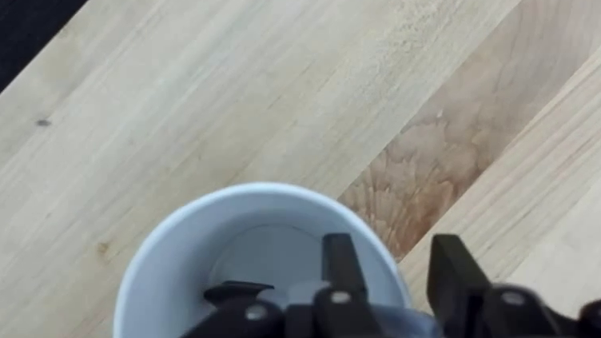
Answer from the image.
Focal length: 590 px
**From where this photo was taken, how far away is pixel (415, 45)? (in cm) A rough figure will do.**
29

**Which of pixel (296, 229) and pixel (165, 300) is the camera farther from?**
pixel (296, 229)

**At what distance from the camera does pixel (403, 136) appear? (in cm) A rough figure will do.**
28

